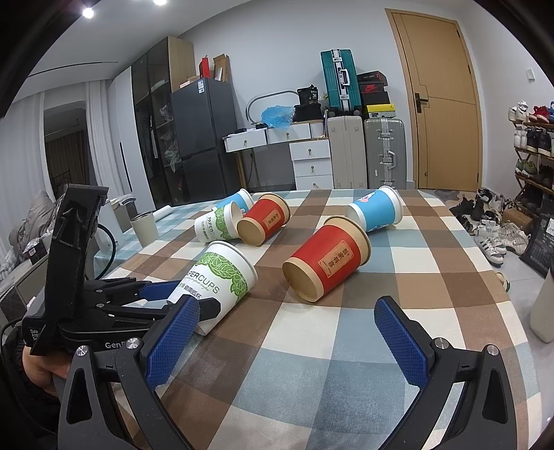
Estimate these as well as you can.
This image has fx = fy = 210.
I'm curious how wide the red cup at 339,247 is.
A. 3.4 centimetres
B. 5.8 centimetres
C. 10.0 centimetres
B
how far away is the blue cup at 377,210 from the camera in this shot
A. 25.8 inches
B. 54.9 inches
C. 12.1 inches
C
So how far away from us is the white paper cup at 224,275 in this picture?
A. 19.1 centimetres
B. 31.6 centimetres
A
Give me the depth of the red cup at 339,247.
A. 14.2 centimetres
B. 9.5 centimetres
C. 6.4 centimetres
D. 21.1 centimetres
D
